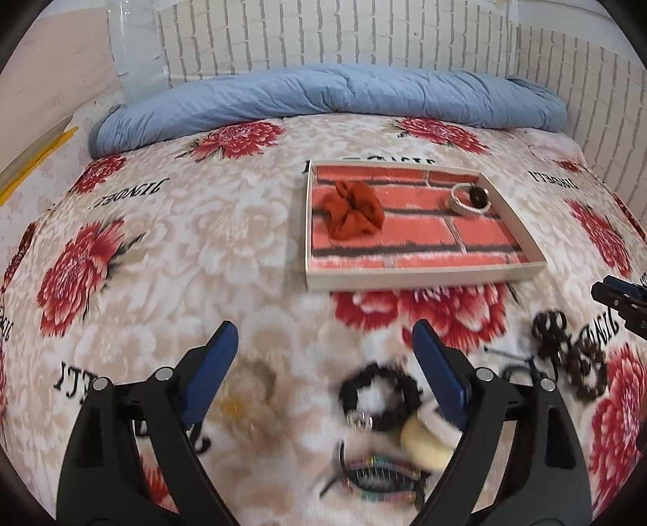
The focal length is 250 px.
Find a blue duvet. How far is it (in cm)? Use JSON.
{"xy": [472, 99], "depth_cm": 62.8}
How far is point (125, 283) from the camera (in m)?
0.264
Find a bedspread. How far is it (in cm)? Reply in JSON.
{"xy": [169, 240], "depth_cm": 32.2}
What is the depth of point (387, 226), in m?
0.328
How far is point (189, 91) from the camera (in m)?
0.630
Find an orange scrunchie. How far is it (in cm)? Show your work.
Position in the image: (354, 208)
Edges: (328, 213), (380, 203)
Apparent span = sqrt((380 - 328)^2 + (213 - 203)^2) = 53 px
True span: about 6.3 cm
Depth = focal length * true span / apparent span = 250 * 6.3 / 53 = 29.7 cm
